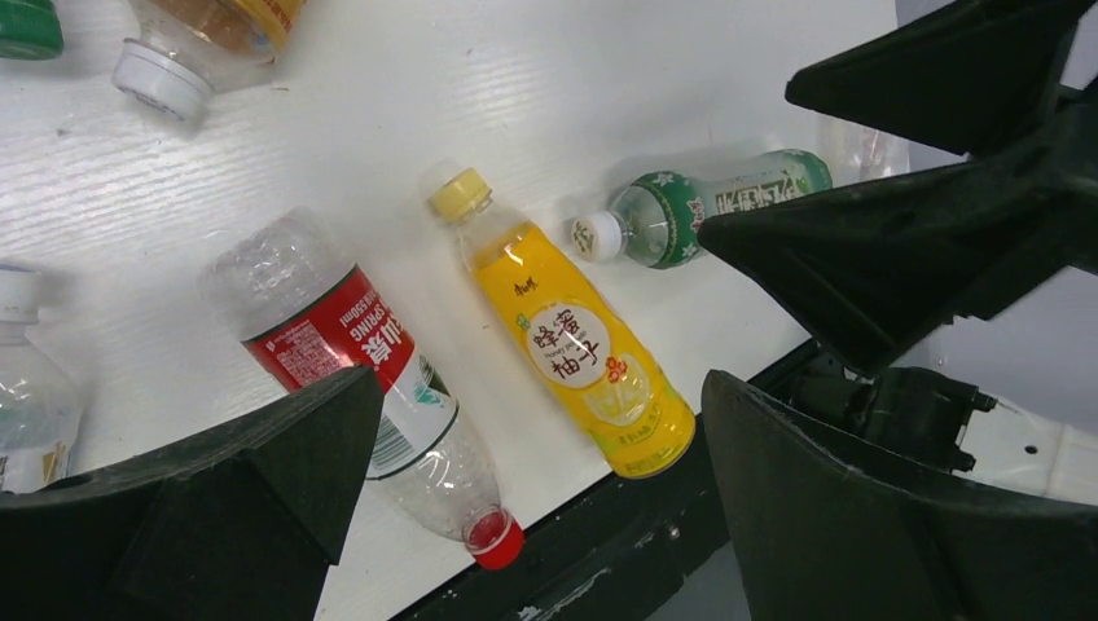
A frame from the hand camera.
Q1. If the gripper were directly over the white cap at <150, 78> but should be over the bottle at <600, 371>, which way should it shift to correct the error, left or right?
A1. Right.

Q2. If the gripper traveled in a straight line from the camera to each object, which trip would be shorter, the bottle at <600, 371> or the green cap at <33, 42>?
A2. The green cap.

Q3. Which horizontal direction in the image must a gripper holding the bottle at <600, 371> go to deliver it to the white cap at <150, 78>, right or left?
A3. Left.

Q4. Would making a life-size cutout of the white cap at <150, 78> as large as the bottle at <600, 371> really is require scaling it up?
A4. Yes.

Q5. Does the bottle at <600, 371> need a smaller clear spot on the shelf than the white cap at <150, 78> before the robot sets it down?
A5. No.

Q6. If a vertical line swept across the image from left to right, which would it hit last: the green cap at <33, 42> or the yellow cap at <466, 190>?
A6. The yellow cap.

